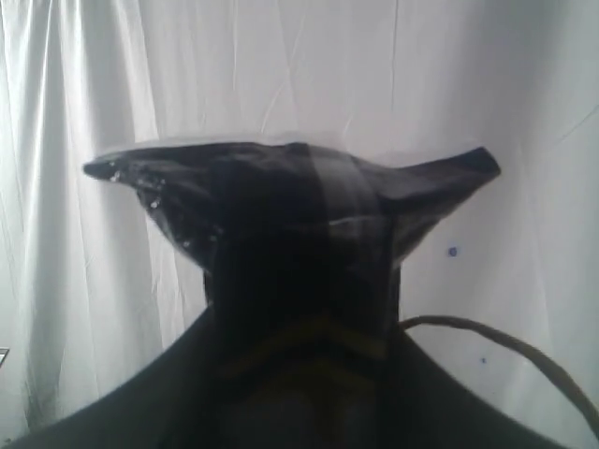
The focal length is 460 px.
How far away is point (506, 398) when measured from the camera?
1.526 feet

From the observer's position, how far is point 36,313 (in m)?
0.782

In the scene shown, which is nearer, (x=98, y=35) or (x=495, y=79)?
(x=495, y=79)

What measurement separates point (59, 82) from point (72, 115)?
0.058m

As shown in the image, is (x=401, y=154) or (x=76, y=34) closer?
(x=401, y=154)

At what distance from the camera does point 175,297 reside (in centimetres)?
61.1

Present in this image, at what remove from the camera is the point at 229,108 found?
585 millimetres

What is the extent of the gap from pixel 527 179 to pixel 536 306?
121mm

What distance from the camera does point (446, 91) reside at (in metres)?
0.458

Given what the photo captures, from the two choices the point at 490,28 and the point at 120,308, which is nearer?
the point at 490,28

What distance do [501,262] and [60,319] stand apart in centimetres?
66.3

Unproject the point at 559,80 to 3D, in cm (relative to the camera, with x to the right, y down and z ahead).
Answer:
(22.9, -10.8, 40.9)

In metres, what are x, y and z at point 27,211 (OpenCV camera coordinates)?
(-0.448, 0.013, 0.770)

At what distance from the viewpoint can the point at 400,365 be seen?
8.3 cm

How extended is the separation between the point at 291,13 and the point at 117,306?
468 mm

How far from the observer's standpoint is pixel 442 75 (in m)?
0.459

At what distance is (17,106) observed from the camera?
76.7 centimetres

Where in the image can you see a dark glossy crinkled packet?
(291, 192)
